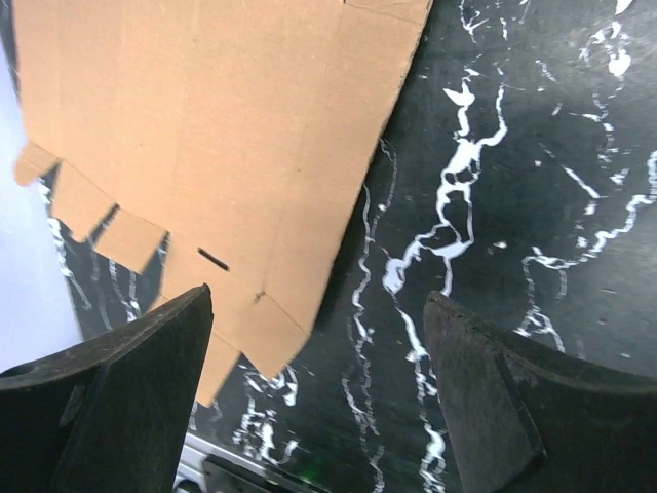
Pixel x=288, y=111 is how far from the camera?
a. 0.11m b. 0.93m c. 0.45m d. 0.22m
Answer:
d
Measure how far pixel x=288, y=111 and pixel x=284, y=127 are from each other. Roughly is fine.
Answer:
0.01m.
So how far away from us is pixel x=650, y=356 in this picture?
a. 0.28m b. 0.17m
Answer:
b
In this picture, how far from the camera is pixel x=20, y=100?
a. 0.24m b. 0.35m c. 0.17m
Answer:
b
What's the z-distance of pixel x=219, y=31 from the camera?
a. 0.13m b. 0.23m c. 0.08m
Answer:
b
